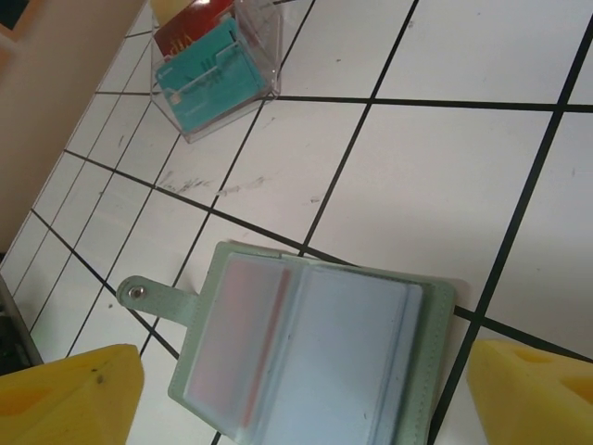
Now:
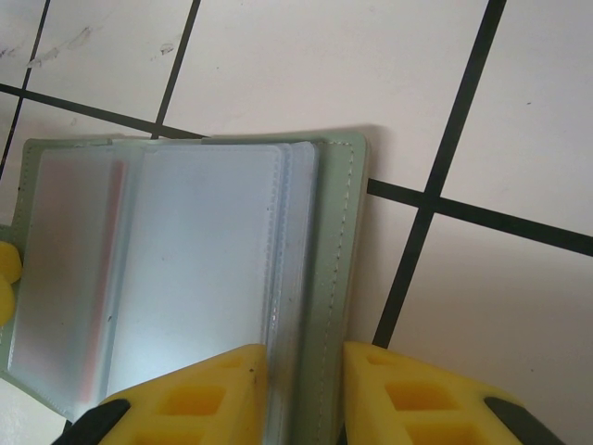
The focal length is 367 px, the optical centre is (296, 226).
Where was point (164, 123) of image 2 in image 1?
[309, 245]
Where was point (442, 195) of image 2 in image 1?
[486, 315]
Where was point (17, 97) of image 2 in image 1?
[206, 212]
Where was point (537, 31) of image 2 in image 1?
[543, 229]
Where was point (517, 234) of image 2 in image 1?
[531, 345]
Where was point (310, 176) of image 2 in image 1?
[405, 294]
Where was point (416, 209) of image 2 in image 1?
[469, 322]
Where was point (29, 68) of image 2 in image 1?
[217, 195]
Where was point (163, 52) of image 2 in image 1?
[312, 201]
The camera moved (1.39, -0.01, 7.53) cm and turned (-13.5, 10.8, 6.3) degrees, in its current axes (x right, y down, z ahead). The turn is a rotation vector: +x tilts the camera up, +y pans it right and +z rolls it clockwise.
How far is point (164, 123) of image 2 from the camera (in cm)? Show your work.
In image 1: (309, 245)
Lens distortion: small
With the camera's turn undone = (309, 245) rotated by (13.5, -10.8, -6.3) degrees = (236, 160)
Shift in x = 236 − 164 = 72 px
Pixels from centre = 236 − 296 = -60 px
Depth = (focal length × move right − pixels from centre × move ahead) / shift = (367 × 1.39 − (-60) × 7.53) / 72 = (510.13 − (-451.8)) / 72 = 961.93 / 72 = 13.4 cm
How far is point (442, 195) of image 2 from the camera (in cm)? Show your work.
In image 1: (486, 315)
Lens distortion: small
With the camera's turn undone = (486, 315) rotated by (13.5, -10.8, -6.3) degrees = (405, 208)
Shift in x = 405 − 442 = -37 px
Pixels from centre = 405 − 296 = 109 px
Depth = (focal length × move right − pixels from centre × move ahead) / shift = (367 × 1.39 − 109 × 7.53) / (-37) = (510.13 − 820.77) / (-37) = -310.64 / (-37) = 8.4 cm
